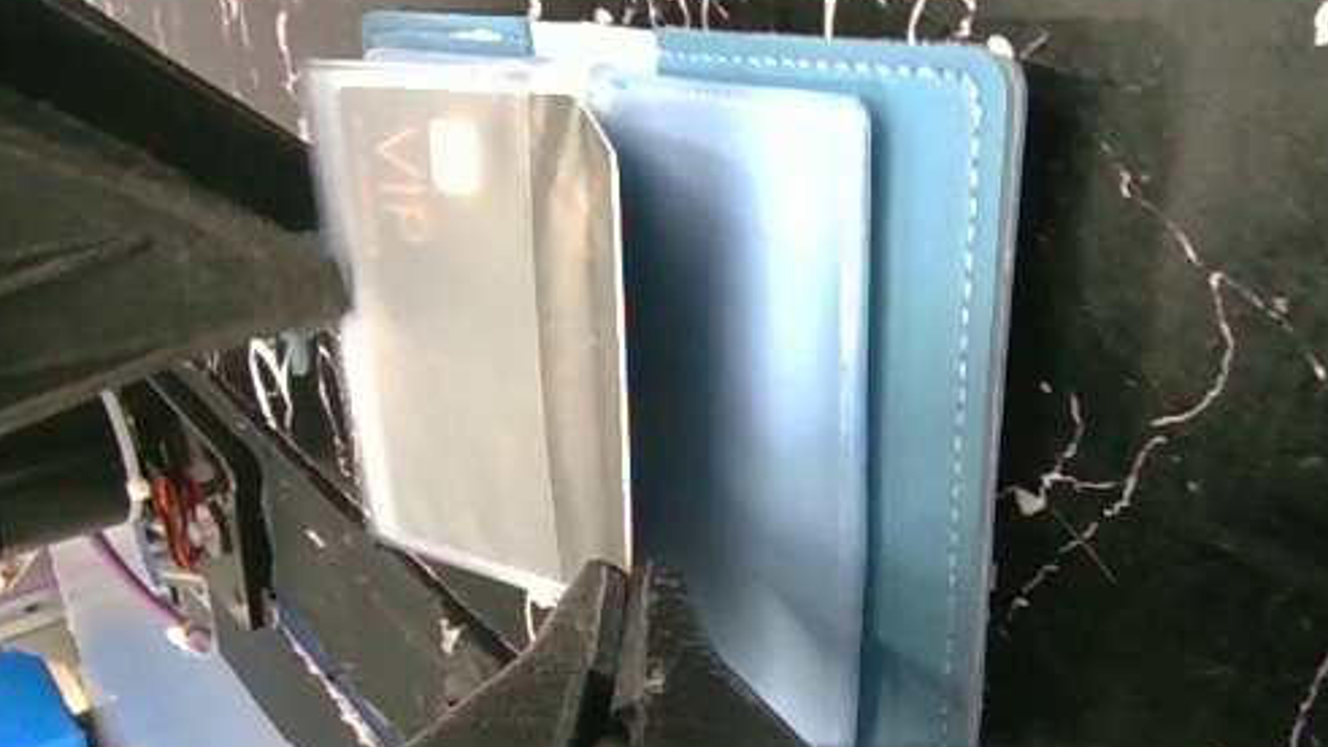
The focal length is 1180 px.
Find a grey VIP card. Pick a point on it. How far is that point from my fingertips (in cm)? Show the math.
Where the fingertips would meet: pixel (626, 587), depth ~ 14.9 cm
Grey VIP card: pixel (469, 171), depth ~ 19.5 cm
Ahead = object depth - fingertip depth = 19.5 - 14.9 = 4.6 cm
Right of the fingertips ~ -2.9 cm
Down from the fingertips ~ -6.4 cm
Distance = sqrt(ahead**2 + right**2 + down**2) = sqrt(4.6**2 + (-2.9)**2 + (-6.4)**2) = 8.4 cm
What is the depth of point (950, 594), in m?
0.147
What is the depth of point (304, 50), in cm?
26.0
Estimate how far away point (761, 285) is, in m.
0.163
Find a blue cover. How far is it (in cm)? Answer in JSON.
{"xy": [937, 96], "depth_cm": 12.9}
